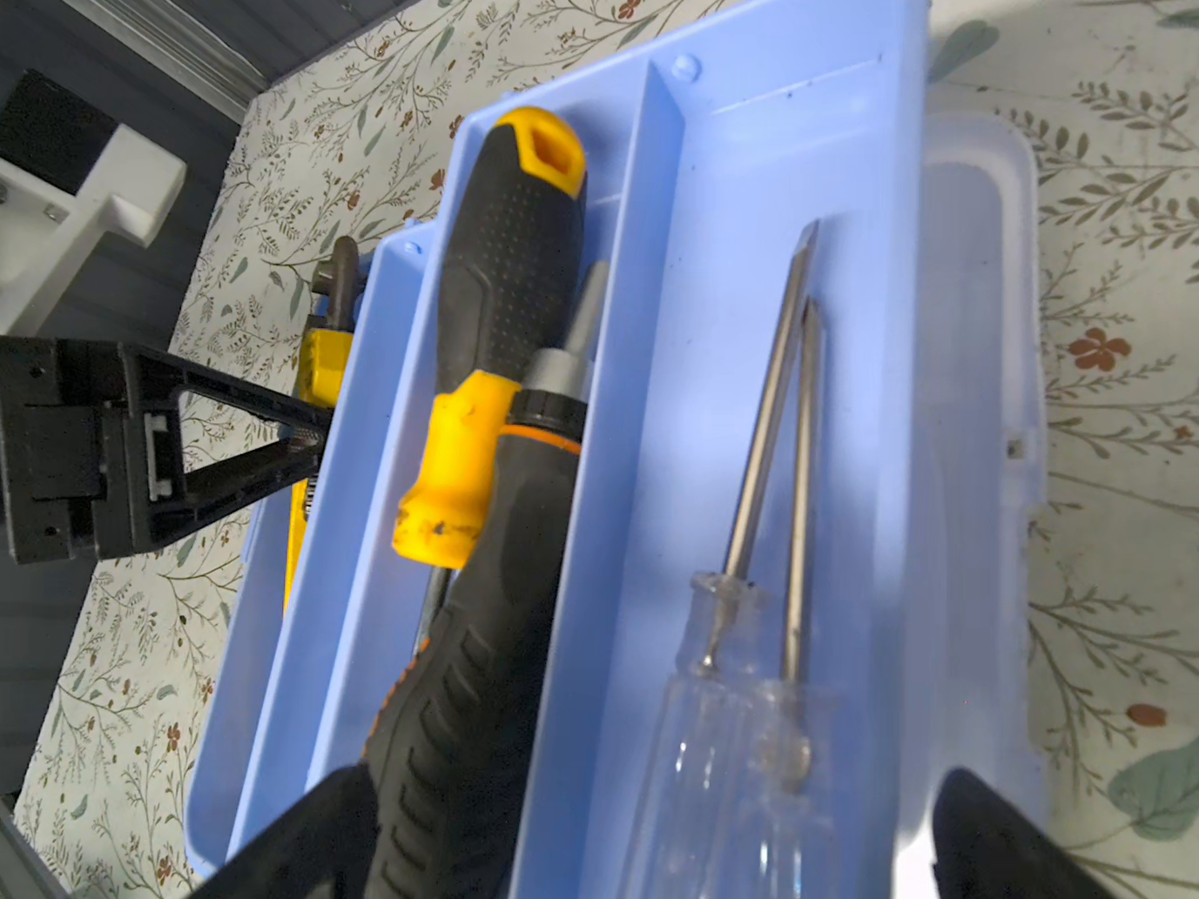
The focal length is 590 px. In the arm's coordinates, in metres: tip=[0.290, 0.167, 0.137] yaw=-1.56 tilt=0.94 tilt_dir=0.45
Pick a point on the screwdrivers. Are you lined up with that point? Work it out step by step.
Screwdrivers: pixel (508, 258)
Spot straight below the gripper: (836, 746)
Error right in the picture ≈ -0.044 m
Error up in the picture ≈ 0.118 m
Picture right, in the arm's axes = (cos(yaw), sin(yaw)) = (cos(-1.56), sin(-1.56)) = (0.011, -1.000)
Picture up, in the arm's axes = (-sin(yaw), cos(yaw)) = (1.000, 0.011)
Move = error right × picture right + error up × picture up = -0.044 × (0.011, -1.000) + 0.118 × (1.000, 0.011) = (0.118, 0.045) m
Target = tip + move = (0.290, 0.167) + (0.118, 0.045) = (0.408, 0.212) m
Length of the move = √(0.118² + 0.045²) = 0.126 m
Lined up (within 0.02 m)? 0.126 ≥ 0.02, so no
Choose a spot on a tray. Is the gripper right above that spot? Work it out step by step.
Tray: pixel (751, 157)
Spot straight below the gripper: (836, 746)
Error right in the picture ≈ 0.015 m (as if seen from straight overhead; perspective puts the point's pixel left of the landing spot)
Error up in the picture ≈ 0.151 m
Picture right, in the arm's axes = (cos(yaw), sin(yaw)) = (cos(-1.56), sin(-1.56)) = (0.011, -1.000)
Picture up, in the arm's axes = (-sin(yaw), cos(yaw)) = (1.000, 0.011)
Move = error right × picture right + error up × picture up = 0.015 × (0.011, -1.000) + 0.151 × (1.000, 0.011) = (0.151, -0.013) m
Target = tip + move = (0.290, 0.167) + (0.151, -0.013) = (0.441, 0.154) m
Length of the move = √(0.151² + (-0.013)²) = 0.152 m
Lined up (within 0.02 m)? 0.152 ≥ 0.02, so no
